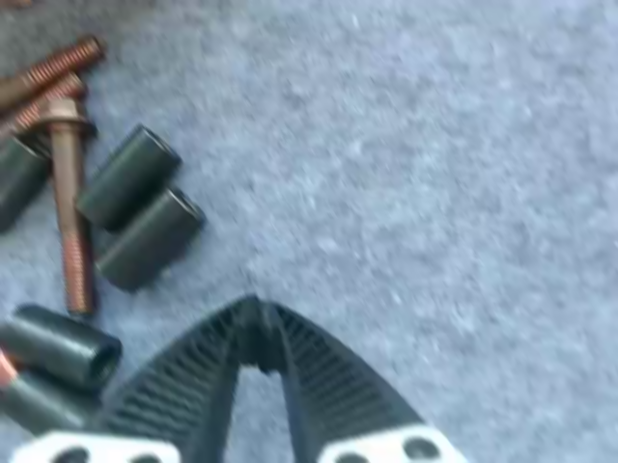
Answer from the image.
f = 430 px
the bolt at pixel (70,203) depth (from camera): 153 mm
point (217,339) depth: 107 mm
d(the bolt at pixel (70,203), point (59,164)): 15 mm
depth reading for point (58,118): 152 mm
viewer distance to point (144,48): 166 mm
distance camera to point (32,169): 155 mm
